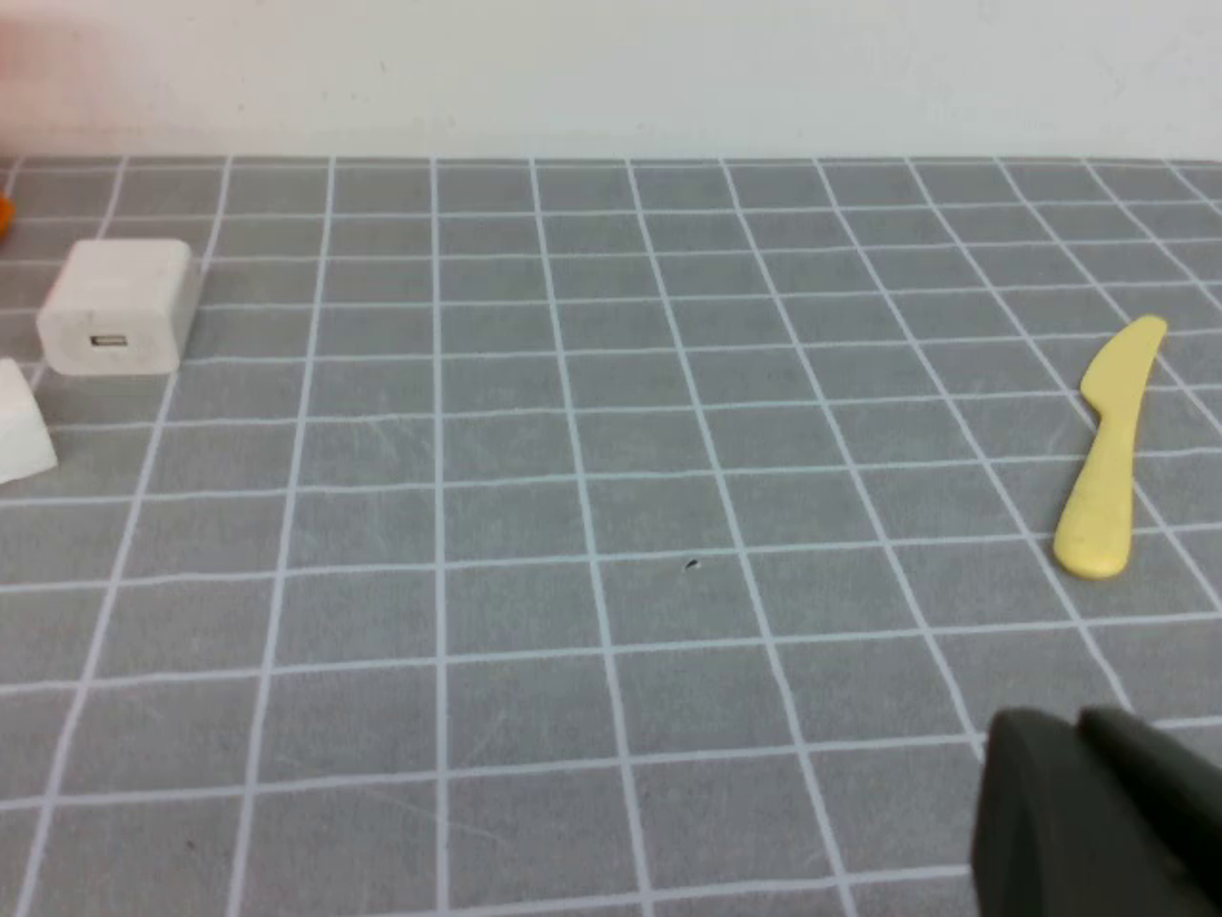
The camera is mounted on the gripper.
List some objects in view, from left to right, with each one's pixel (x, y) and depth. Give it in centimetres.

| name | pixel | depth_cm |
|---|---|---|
| white box | [113, 308] | 42.5 |
| yellow plastic knife | [1093, 535] | 40.1 |

